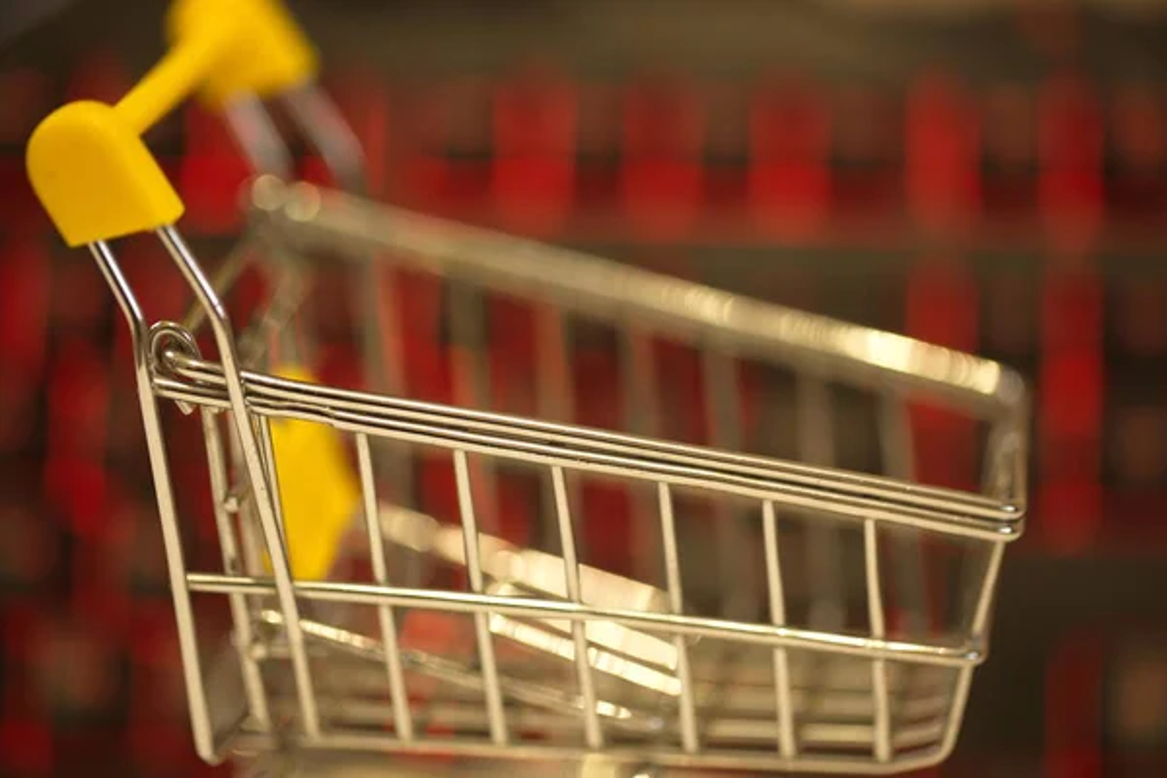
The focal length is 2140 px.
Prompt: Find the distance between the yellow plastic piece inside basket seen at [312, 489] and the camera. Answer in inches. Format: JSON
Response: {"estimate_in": 11.2}

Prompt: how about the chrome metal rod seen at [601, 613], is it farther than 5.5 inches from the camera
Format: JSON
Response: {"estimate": true}

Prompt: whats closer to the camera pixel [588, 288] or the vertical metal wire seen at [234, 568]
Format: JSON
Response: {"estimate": "vertical metal wire seen at [234, 568]"}

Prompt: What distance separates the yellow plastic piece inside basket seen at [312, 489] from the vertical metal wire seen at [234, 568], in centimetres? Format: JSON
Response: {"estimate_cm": 4.1}

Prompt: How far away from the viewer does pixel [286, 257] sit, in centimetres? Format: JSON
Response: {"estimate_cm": 30.8}

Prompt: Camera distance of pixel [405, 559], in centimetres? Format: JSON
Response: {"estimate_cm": 33.4}

